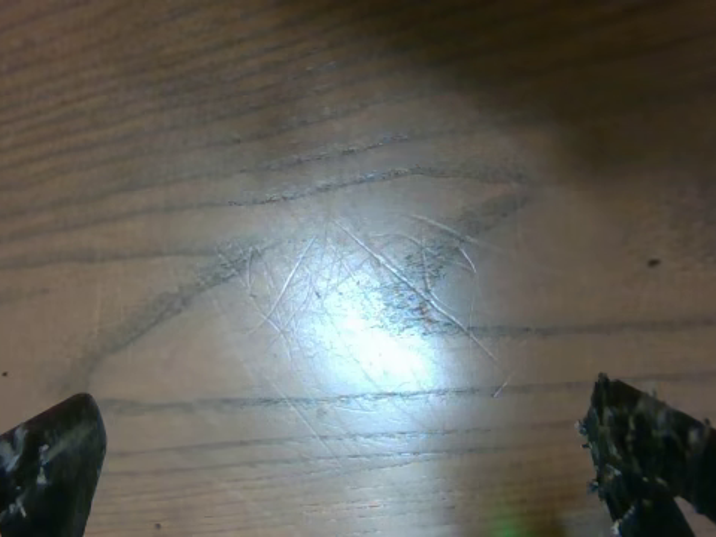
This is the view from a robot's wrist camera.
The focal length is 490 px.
distant one of the surface at x=369, y=448, the surface at x=278, y=57: The surface at x=369, y=448
estimated 3D distance, the surface at x=579, y=42 to the surface at x=369, y=448: 149 mm
d(the surface at x=154, y=384, the surface at x=124, y=354): 16 mm
deeper of the surface at x=579, y=42 and the surface at x=120, y=297: The surface at x=120, y=297
the surface at x=154, y=384 camera distance: 182 mm
